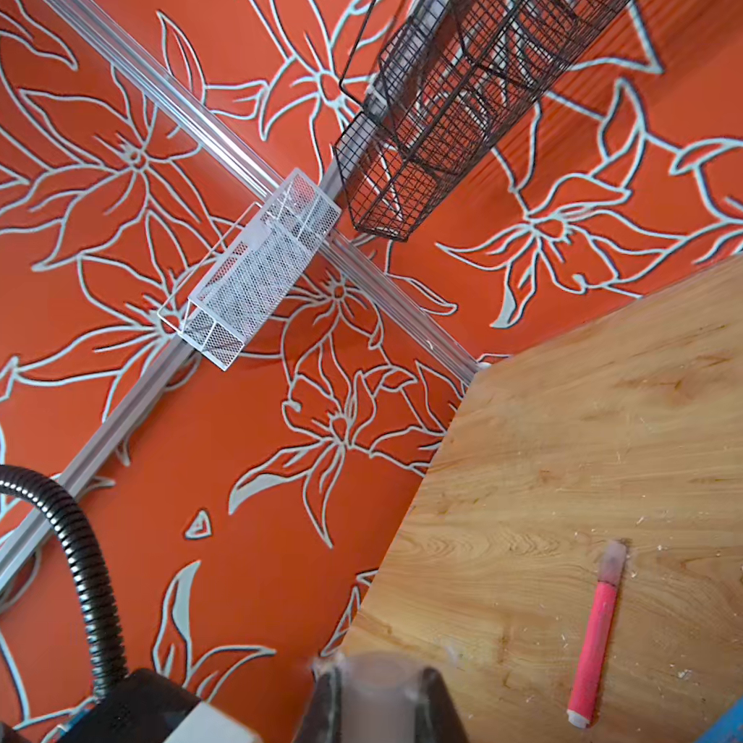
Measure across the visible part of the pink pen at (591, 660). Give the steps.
True size ≈ 13.7 cm
Opposite edges: (577, 726), (618, 540)
Size in the image = √((618 − 577)² + (726 − 540)²) = 190 px
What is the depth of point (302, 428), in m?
0.789
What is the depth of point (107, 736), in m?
0.121
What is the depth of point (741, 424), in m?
0.384
